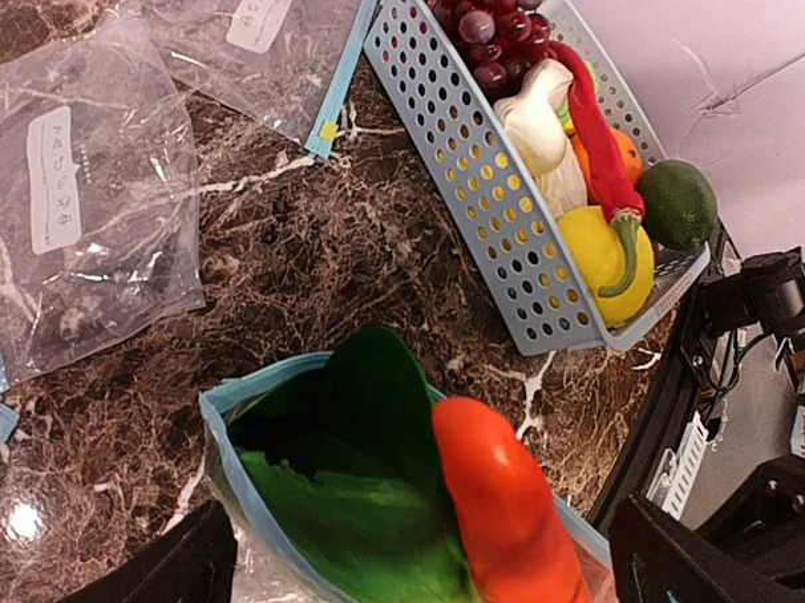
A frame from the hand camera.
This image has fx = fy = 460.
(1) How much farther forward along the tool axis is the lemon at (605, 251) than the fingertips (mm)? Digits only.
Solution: 165
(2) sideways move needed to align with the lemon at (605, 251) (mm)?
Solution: 104 right
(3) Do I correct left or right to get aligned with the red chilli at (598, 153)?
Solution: right
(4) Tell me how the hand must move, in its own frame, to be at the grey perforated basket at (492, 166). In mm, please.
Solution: 43 right / 46 up / 208 forward
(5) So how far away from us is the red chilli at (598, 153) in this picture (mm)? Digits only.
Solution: 254
